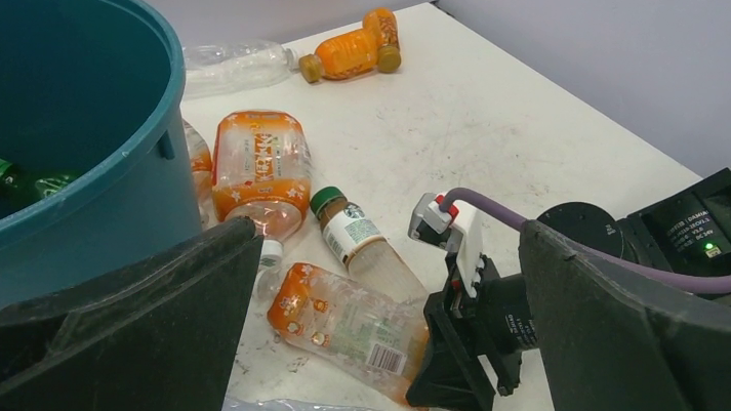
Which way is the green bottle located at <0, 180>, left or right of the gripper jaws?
left
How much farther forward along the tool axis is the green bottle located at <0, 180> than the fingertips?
13 centimeters
